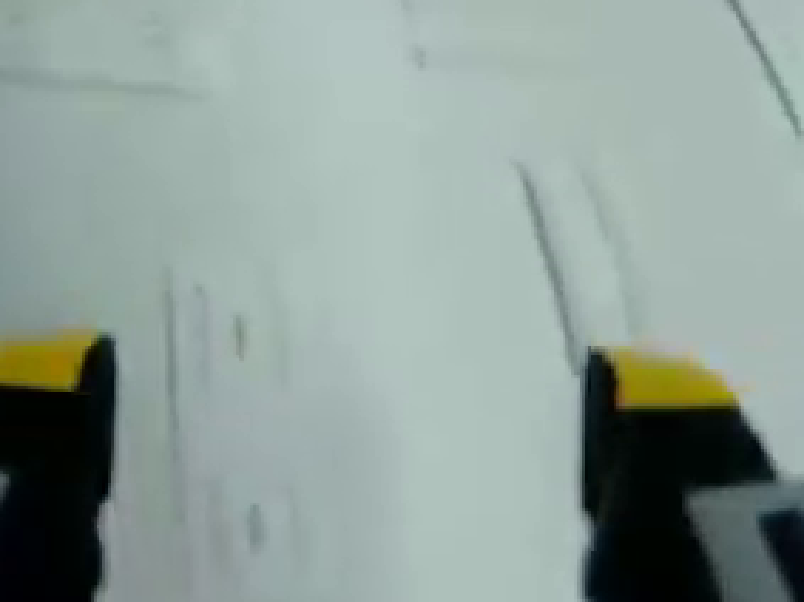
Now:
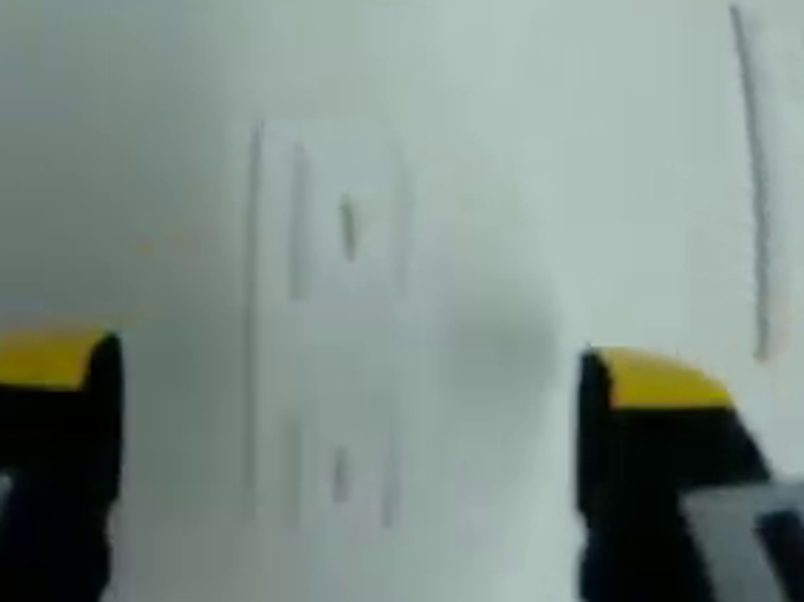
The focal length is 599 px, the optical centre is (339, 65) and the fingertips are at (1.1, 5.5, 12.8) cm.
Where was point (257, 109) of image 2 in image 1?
[163, 256]
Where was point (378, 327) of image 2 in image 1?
[272, 411]
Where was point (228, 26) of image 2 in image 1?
[137, 197]
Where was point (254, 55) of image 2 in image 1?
[158, 218]
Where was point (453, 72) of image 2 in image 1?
[305, 226]
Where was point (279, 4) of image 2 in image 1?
[174, 181]
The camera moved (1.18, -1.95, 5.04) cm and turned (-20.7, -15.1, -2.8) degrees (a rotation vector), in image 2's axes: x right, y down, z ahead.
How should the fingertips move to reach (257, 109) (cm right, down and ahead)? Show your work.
In image 1: (163, 256)
Lens distortion: too large to triangulate
Depth ≈ 13.4 cm
Right of the camera = (x - centre x) * depth / focal length = (257 - 339) * 13.4 / 599 = -1.8 cm
Down from the camera = (y - centre y) * depth / focal length = (109 - 65) * 13.4 / 599 = 1.0 cm
Offset = (right, down, depth) - fingertips = (-1.8, 1.0, 13.4) - (1.1, 5.5, 12.8) = (-2.9, -4.5, 0.6) cm
Between the fingers? no
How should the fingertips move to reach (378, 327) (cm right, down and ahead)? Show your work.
In image 1: (272, 411)
Lens distortion: too large to triangulate
Depth ≈ 12.4 cm
Right of the camera ≈ 0.9 cm
Down from the camera ≈ 5.8 cm
Offset = (right, down, depth) - fingertips = (0.9, 5.8, 12.4) - (1.1, 5.5, 12.8) = (-0.2, 0.3, -0.4) cm
Between the fingers? yes
